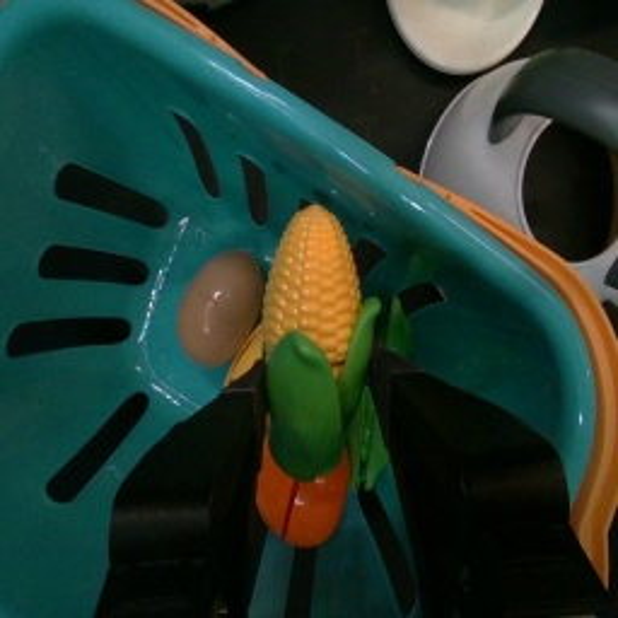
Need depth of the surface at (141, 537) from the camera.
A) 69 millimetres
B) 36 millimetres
A) 69 millimetres
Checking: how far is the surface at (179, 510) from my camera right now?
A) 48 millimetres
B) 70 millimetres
B) 70 millimetres
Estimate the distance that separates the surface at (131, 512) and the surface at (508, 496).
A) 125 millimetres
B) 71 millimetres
B) 71 millimetres
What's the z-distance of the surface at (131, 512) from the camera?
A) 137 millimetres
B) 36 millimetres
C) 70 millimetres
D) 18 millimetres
C) 70 millimetres
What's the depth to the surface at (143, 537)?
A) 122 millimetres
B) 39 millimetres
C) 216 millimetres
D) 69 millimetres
D) 69 millimetres
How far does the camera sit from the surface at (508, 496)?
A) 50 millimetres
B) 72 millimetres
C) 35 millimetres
B) 72 millimetres
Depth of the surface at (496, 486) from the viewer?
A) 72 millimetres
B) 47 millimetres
A) 72 millimetres
